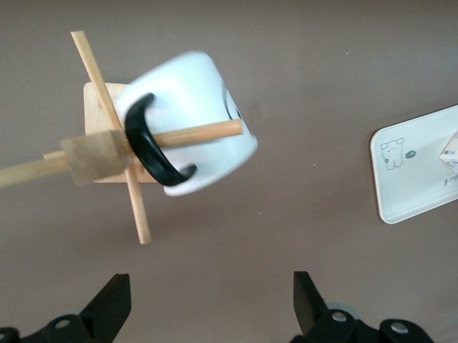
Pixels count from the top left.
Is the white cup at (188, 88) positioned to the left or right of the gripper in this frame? left
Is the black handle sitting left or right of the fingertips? left
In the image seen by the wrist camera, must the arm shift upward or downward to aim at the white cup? up
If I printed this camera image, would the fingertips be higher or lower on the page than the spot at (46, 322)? higher
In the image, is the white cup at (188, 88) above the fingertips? yes
